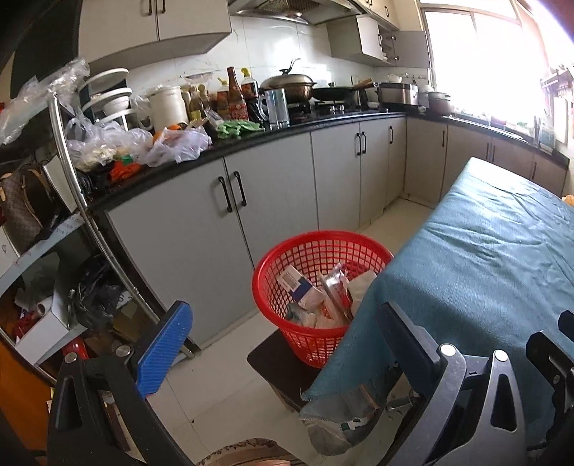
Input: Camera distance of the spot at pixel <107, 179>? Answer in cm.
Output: 47.6 centimetres, roughly.
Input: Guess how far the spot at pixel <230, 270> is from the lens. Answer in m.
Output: Close to 0.829 metres.
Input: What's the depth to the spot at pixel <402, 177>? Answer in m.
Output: Maybe 1.631 metres.
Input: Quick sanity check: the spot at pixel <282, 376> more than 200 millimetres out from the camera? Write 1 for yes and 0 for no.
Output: 1
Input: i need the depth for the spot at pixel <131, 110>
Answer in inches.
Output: It's about 24.2 inches away.
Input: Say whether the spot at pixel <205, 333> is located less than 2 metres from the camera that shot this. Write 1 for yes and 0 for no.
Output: 1
